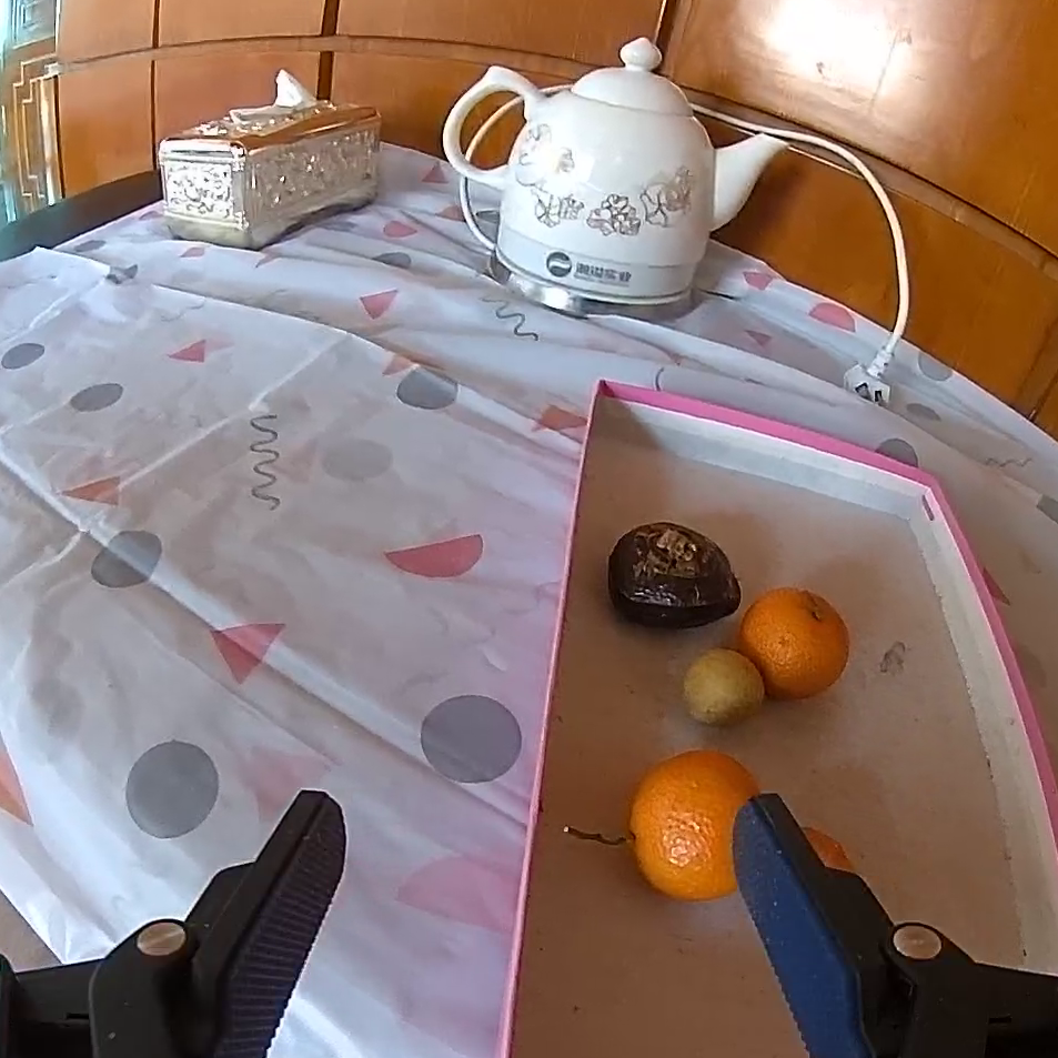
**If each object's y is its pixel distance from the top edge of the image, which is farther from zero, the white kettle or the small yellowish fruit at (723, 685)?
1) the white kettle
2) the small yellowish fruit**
2)

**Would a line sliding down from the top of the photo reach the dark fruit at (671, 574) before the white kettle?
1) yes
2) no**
2)

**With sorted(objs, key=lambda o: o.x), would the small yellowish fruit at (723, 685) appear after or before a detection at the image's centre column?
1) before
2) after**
2)

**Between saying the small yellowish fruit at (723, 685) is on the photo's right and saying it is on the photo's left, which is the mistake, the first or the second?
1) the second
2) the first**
1)

